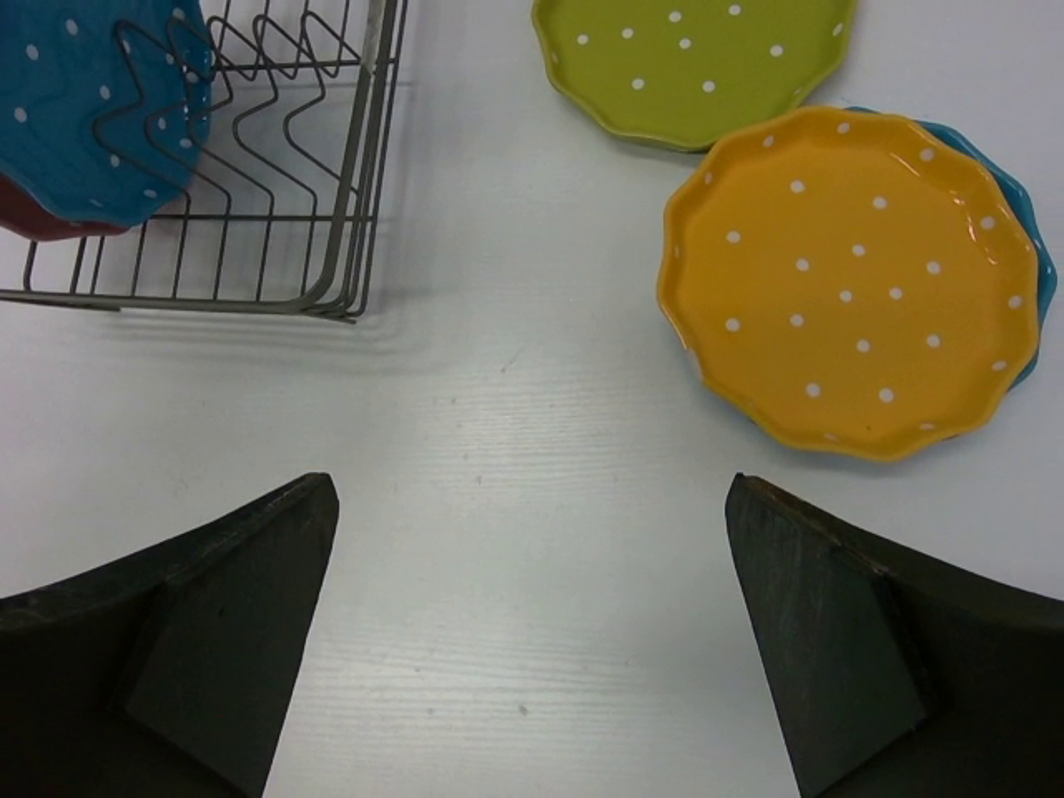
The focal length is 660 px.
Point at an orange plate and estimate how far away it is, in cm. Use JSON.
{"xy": [848, 283], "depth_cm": 34.5}
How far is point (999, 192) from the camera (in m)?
0.337
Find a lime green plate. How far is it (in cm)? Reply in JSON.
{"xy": [670, 73], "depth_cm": 40.4}
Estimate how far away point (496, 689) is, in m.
0.368
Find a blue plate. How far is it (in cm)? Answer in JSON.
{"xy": [105, 78], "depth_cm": 36.9}
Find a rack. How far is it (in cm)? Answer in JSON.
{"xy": [271, 231], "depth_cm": 43.3}
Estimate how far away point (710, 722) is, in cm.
34.8
